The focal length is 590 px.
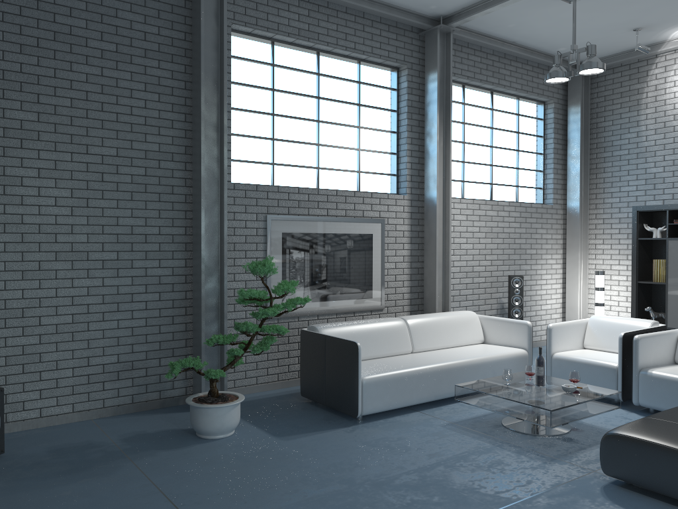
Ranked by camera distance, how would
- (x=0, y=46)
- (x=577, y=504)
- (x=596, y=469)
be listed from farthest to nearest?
(x=0, y=46), (x=596, y=469), (x=577, y=504)

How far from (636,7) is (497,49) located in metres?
1.60

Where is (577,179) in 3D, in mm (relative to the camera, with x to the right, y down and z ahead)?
(3361, -1052, 8291)

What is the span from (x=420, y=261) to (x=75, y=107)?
3987 millimetres

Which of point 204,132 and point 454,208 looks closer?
point 204,132

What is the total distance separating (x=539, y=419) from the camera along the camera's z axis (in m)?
4.22

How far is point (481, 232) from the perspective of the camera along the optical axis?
7.53 m

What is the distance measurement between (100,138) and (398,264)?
11.2 feet

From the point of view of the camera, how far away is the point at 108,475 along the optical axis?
3.65 metres

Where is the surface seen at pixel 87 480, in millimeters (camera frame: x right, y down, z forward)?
(-1527, 1374, 3568)

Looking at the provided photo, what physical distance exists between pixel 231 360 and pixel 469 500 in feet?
6.96

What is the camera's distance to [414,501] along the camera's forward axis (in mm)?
3294

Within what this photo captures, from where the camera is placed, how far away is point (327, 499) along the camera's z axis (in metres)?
3.32

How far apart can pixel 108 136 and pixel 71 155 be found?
0.34 meters

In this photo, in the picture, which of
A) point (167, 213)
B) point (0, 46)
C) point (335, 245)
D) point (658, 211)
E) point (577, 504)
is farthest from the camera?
point (658, 211)

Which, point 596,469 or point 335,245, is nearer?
point 596,469

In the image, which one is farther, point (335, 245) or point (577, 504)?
point (335, 245)

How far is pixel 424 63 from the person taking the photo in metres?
6.90

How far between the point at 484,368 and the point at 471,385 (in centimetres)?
84

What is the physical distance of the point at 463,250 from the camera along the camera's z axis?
7344 mm

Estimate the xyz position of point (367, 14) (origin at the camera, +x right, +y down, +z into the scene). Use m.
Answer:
(0.31, -2.62, 6.40)

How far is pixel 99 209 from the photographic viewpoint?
15.8 feet

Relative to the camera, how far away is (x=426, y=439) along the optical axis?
4.34m
